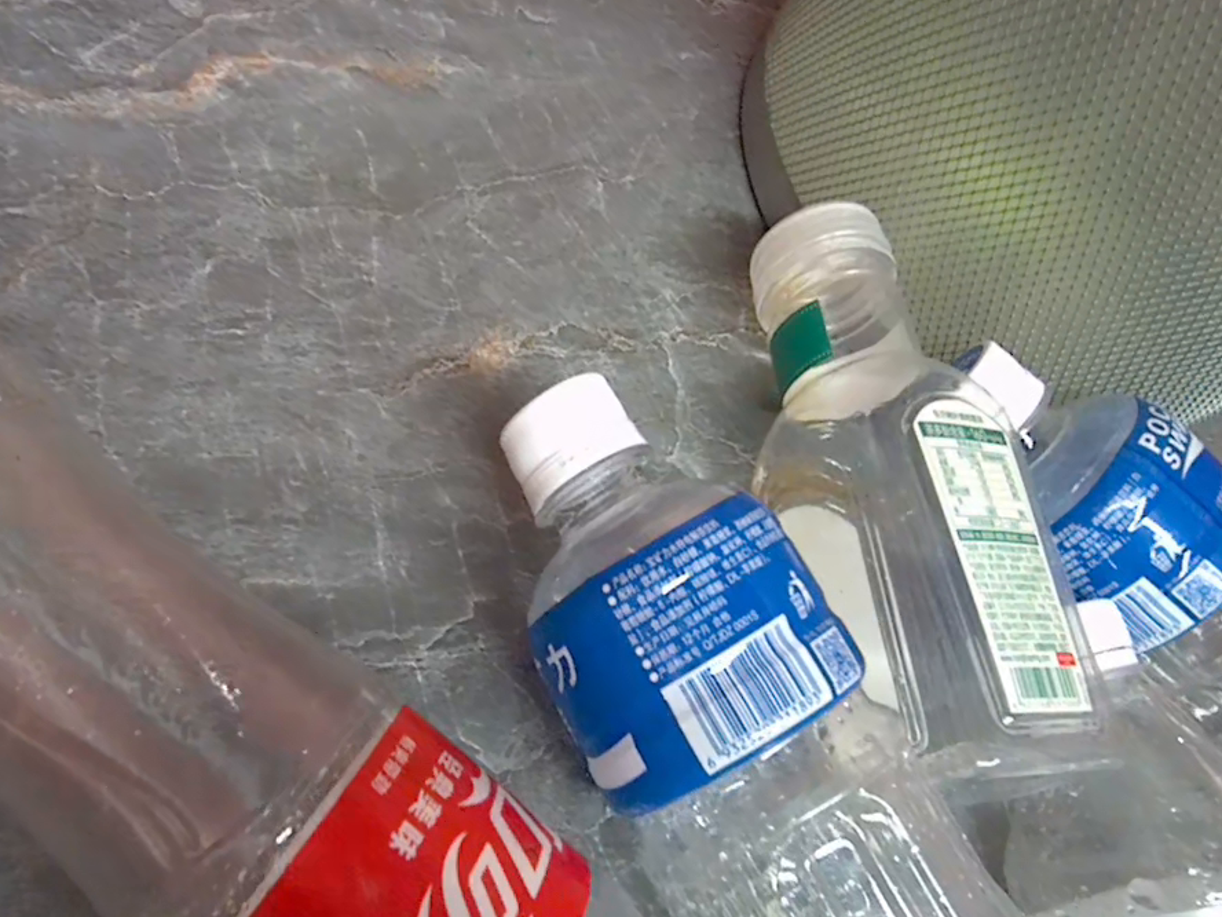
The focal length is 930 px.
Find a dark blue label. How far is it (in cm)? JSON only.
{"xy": [695, 656], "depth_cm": 18.6}
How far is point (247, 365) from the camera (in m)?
0.243
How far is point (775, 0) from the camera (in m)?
0.389
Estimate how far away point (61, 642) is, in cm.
15.5
